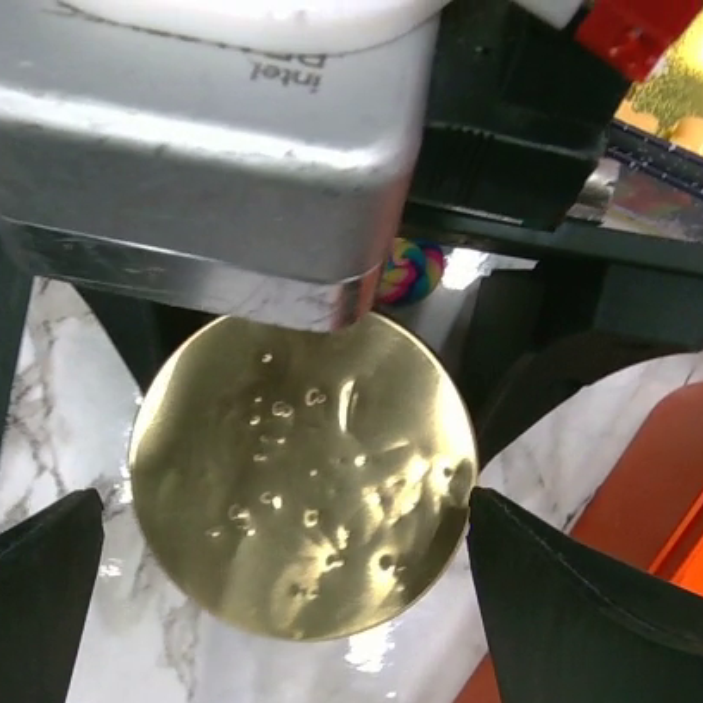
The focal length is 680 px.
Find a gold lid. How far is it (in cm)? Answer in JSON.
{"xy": [302, 464], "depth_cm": 15.7}
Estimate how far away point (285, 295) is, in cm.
6.7
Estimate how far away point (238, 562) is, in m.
0.159
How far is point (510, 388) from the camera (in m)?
0.154
